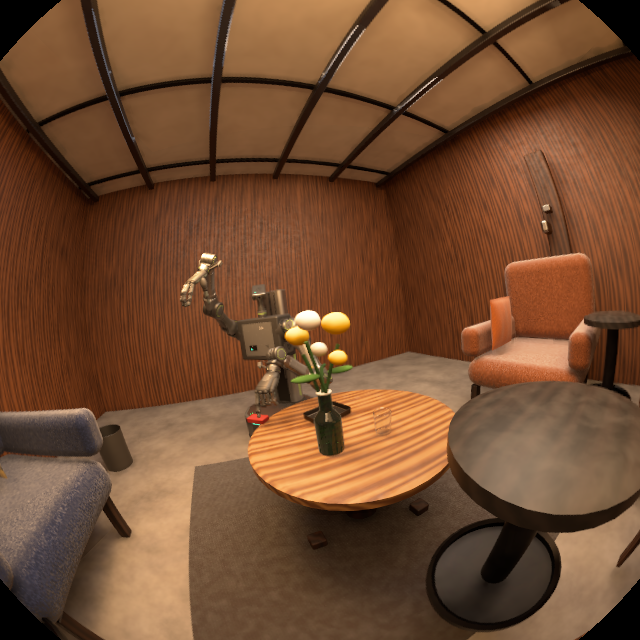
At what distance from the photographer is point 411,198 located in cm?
334.4

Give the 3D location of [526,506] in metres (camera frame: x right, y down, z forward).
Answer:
(0.204, 0.184, 0.132)

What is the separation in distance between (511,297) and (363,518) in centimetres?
209.9

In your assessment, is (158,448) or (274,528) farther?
(158,448)

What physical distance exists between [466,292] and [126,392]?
4.600m

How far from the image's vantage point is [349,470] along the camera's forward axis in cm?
63.8

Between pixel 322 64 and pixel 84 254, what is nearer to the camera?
pixel 322 64

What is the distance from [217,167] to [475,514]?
4037 mm

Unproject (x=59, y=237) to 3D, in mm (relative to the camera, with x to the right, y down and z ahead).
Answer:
(-2950, -934, 1568)

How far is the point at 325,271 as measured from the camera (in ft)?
11.361

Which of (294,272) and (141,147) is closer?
(141,147)

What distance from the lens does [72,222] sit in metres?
1.806

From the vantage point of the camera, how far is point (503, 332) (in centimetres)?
145.7

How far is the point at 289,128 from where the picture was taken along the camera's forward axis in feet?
7.088

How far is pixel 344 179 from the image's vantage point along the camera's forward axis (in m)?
3.571

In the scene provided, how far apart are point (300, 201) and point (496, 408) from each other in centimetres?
356.7

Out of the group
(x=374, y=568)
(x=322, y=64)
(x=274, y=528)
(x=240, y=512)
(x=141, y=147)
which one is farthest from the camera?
(x=141, y=147)

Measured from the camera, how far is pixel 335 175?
321.3 centimetres

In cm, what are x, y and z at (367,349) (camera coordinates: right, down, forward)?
(72.8, 45.2, 373.5)

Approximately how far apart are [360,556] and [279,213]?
3.582 meters

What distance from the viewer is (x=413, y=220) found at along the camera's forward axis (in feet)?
11.232

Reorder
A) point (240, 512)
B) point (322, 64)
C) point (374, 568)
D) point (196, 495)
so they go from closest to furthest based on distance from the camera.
point (374, 568)
point (240, 512)
point (196, 495)
point (322, 64)

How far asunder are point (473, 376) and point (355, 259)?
2.569 metres
